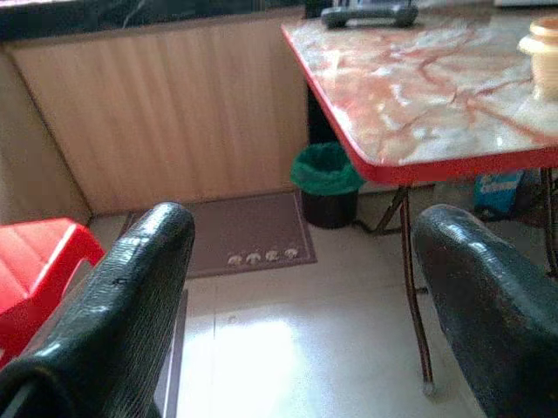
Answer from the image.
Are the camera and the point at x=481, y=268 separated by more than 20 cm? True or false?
false

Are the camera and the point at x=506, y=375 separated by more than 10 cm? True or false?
false

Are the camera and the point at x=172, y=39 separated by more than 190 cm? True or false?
false

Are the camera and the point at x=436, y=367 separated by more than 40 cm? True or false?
true

